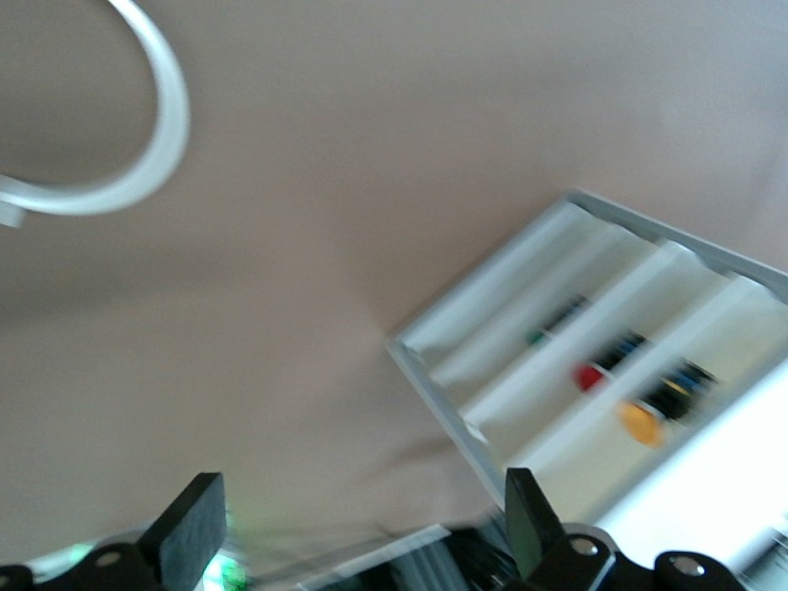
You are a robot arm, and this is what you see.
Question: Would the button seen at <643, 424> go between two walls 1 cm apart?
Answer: No.

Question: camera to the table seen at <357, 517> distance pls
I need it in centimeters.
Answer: 70.8 cm.

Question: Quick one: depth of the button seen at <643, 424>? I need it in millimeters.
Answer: 390 mm.

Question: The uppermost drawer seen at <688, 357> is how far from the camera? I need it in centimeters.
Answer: 40.4 cm.

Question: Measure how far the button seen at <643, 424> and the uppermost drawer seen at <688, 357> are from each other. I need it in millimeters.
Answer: 72 mm.

